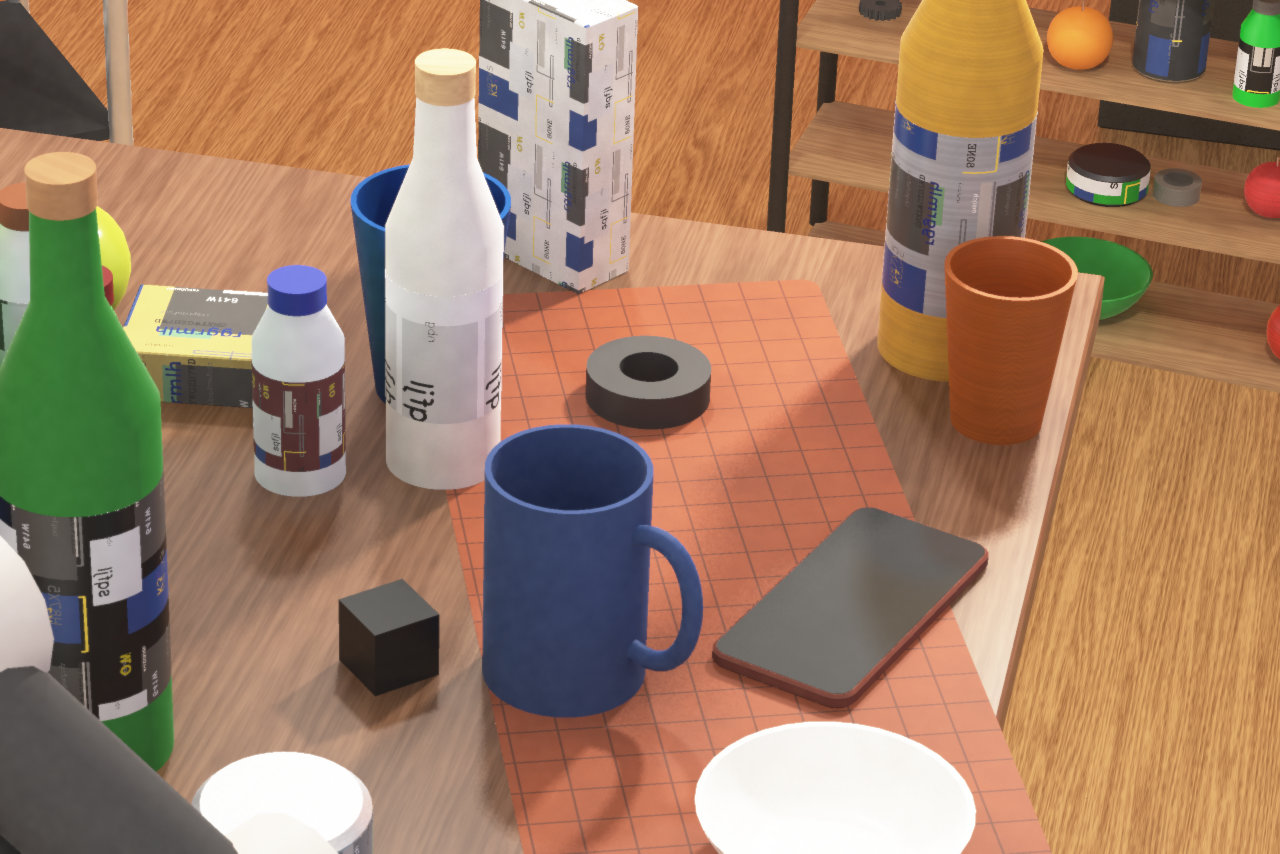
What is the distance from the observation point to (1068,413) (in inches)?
78.40

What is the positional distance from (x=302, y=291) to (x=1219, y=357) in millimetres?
2110

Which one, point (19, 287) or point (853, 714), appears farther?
point (19, 287)

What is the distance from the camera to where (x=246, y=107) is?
423.8 centimetres

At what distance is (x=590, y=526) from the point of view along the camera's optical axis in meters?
1.681

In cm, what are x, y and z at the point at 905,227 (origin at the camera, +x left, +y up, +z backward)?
(-14.4, 10.8, -198.2)

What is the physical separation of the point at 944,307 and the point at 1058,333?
0.083 m

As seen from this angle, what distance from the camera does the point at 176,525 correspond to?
6.125 feet

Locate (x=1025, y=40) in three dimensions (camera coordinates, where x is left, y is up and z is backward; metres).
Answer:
(-0.203, 0.203, -1.928)

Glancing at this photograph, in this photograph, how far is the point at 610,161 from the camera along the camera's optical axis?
205.8 centimetres

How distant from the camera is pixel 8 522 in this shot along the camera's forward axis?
1.610 m

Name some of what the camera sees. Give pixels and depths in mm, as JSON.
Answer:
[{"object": "cube", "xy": [388, 637], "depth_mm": 1733}, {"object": "phone", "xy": [850, 607], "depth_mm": 1808}]

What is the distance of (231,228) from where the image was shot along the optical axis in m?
2.139

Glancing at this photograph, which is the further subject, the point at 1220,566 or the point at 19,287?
the point at 1220,566

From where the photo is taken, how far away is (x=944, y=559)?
1.848 m

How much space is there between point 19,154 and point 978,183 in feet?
2.008

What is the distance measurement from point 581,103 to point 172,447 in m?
0.300

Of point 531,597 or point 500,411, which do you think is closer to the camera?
point 531,597
